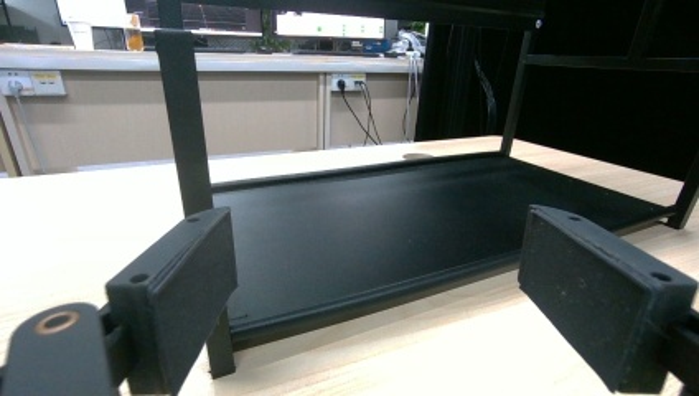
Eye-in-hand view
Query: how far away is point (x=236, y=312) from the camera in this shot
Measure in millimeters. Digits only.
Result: 151
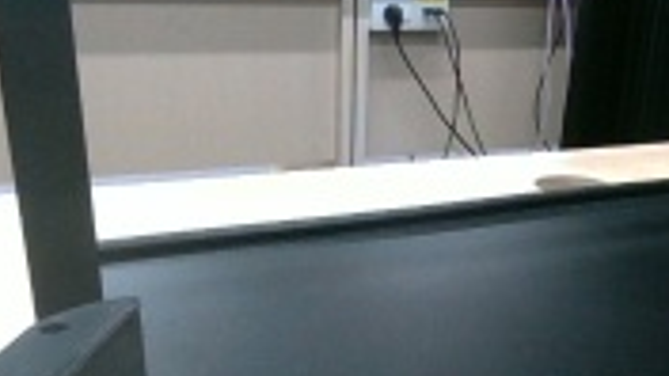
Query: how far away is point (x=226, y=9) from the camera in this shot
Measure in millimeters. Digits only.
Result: 1436
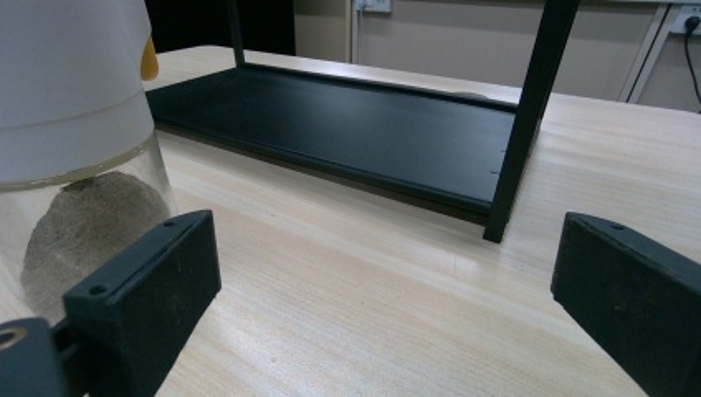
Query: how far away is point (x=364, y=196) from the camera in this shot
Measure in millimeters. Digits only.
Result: 315
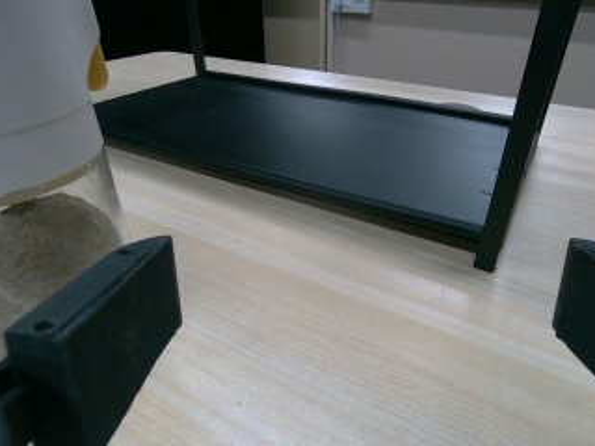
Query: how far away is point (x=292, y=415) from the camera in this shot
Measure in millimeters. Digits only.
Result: 180
